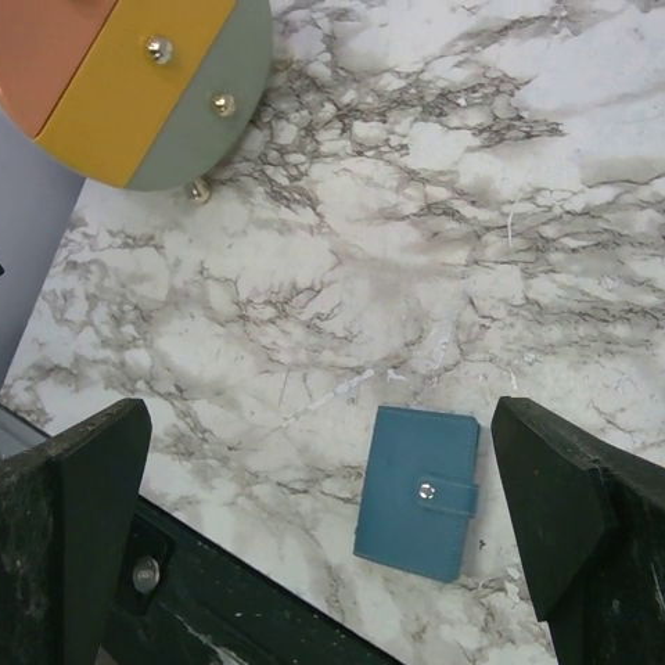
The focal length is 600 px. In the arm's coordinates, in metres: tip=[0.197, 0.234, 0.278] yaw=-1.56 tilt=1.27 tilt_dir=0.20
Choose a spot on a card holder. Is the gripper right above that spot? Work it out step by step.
Card holder: pixel (420, 492)
Going straight down, the gripper lands at: (557, 491)
Error right in the picture ≈ -0.082 m
Error up in the picture ≈ 0.002 m
Picture right, in the arm's axes = (cos(yaw), sin(yaw)) = (cos(-1.56), sin(-1.56)) = (0.011, -1.000)
Picture up, in the arm's axes = (-sin(yaw), cos(yaw)) = (1.000, 0.011)
Move = error right * picture right + error up * picture up = -0.082 * (0.011, -1.000) + 0.002 * (1.000, 0.011) = (0.001, 0.082) m
New position = tip + move = (0.197, 0.234) + (0.001, 0.082) = (0.198, 0.316) m
Length of the move = sqrt(0.001^2 + 0.082^2) = 0.082 m
Lined up (within 0.02 m)? 0.082 >= 0.02, so no
